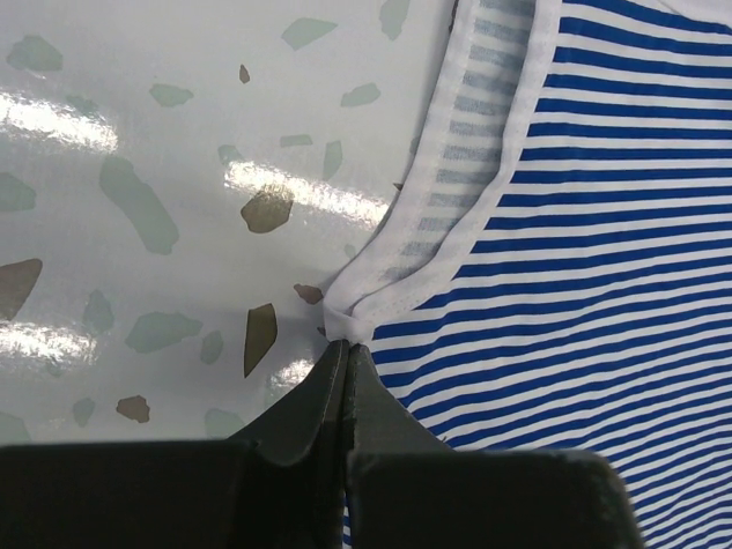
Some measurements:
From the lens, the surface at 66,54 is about 12.3 centimetres away.
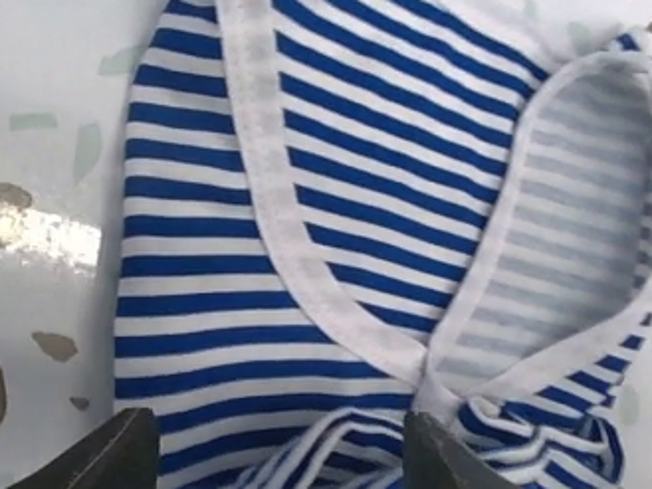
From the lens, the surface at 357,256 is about 22.8 centimetres away.
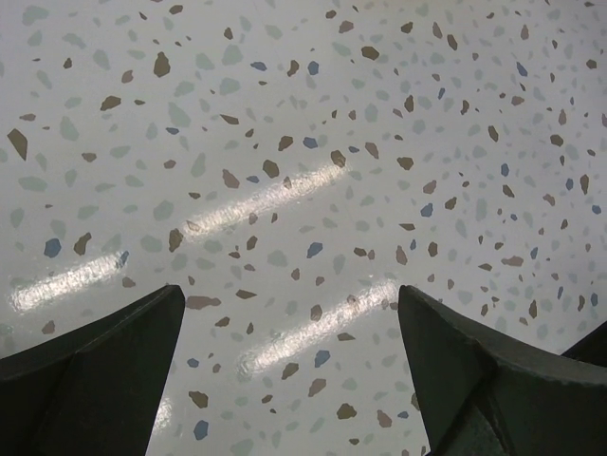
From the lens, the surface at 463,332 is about 9.5 centimetres away.
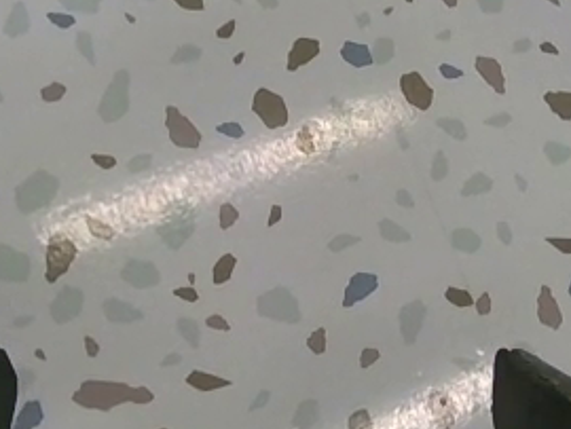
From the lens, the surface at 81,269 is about 33.6 centimetres away.
